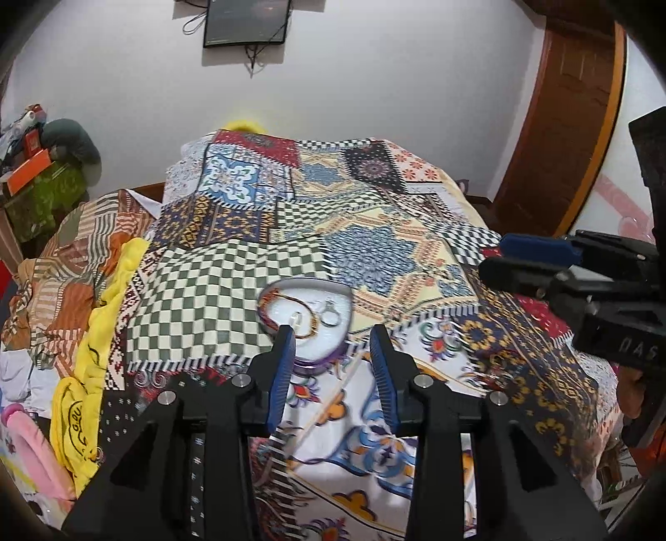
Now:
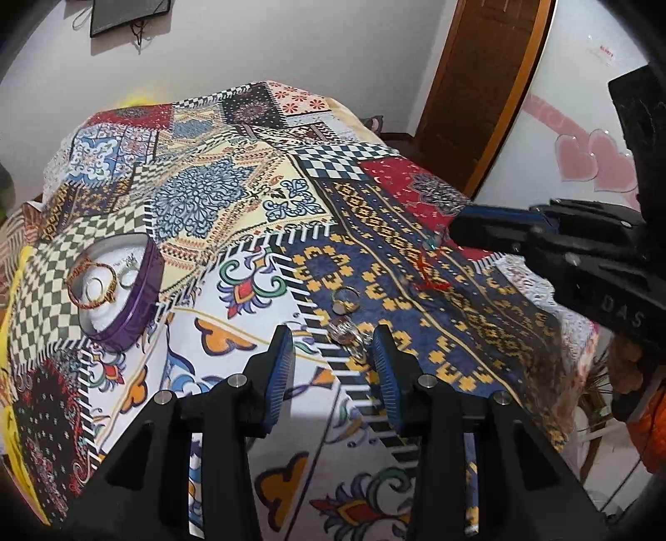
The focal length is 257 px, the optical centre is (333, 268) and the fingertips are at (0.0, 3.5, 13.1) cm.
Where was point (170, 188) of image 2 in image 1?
[344, 243]
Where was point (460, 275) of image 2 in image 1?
[545, 347]
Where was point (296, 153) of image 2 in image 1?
[444, 237]
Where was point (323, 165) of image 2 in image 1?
[463, 252]
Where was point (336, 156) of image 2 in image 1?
[468, 243]
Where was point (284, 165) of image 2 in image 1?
[442, 249]
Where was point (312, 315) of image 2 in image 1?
[476, 364]
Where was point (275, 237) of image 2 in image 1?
[450, 310]
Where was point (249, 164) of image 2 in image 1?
[409, 238]
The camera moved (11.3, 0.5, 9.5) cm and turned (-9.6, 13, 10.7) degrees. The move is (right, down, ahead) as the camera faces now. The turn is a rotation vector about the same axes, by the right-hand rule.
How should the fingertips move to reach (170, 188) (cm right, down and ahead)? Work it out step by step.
In image 1: (344, 243)
Lens distortion: too large to triangulate
Estimated depth ~ 23.9 cm
Right of the camera ~ -18.6 cm
Down from the camera ~ -9.1 cm
From the fingertips = (right, down, depth) - fingertips = (-18.6, -9.1, 23.9) - (0.0, 3.5, 13.1) = (-18.6, -12.6, 10.8) cm
Between the fingers? no
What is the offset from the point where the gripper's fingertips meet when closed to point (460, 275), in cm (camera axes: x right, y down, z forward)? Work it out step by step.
In image 1: (545, 347)
Lens distortion: too large to triangulate
Estimated depth ~ 19.8 cm
Right of the camera ~ 10.7 cm
Down from the camera ~ 0.6 cm
From the fingertips = (right, down, depth) - fingertips = (10.7, 0.6, 19.8) - (0.0, 3.5, 13.1) = (10.7, -2.9, 6.7) cm
Between the fingers? no
